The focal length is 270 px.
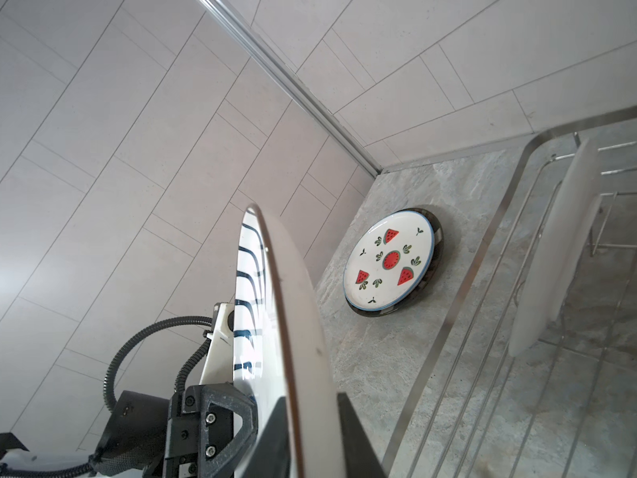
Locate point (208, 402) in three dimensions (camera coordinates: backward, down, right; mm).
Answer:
(-197, 119, -86)

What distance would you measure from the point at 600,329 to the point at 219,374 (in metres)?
0.374

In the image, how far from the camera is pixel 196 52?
628 mm

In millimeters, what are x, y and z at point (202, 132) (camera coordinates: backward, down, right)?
(-644, -235, -281)

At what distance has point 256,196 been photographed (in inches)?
27.88

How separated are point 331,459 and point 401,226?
0.516 meters

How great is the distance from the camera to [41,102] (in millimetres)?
522

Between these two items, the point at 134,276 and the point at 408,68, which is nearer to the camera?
the point at 408,68

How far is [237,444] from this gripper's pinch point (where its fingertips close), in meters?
0.137

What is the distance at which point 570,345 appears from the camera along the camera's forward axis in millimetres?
281

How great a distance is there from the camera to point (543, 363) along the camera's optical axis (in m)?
0.288

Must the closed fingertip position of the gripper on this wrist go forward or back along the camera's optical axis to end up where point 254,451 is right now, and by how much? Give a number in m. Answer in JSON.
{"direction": "back", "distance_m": 0.026}

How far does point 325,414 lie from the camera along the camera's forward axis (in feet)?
0.206

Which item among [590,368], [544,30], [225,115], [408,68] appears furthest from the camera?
[225,115]

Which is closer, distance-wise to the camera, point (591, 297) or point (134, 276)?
point (591, 297)

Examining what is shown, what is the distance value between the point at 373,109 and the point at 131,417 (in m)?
0.675

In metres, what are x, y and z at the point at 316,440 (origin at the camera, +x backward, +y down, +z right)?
(-0.059, 0.043, 0.000)

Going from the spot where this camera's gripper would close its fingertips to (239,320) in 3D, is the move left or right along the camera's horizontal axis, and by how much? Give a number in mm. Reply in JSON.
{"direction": "left", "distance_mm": 63}

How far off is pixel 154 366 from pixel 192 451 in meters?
0.551

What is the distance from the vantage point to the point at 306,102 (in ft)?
2.375

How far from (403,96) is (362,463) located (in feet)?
2.044

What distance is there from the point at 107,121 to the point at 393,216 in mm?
635

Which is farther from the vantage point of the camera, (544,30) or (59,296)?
(59,296)

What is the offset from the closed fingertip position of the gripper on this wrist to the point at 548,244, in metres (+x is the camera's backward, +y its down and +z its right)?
(-0.094, -0.053, 0.156)

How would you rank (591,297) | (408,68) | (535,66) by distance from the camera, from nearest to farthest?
(591,297) → (535,66) → (408,68)

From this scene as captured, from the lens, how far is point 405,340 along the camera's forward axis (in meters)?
0.425

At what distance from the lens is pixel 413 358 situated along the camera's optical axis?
396 millimetres
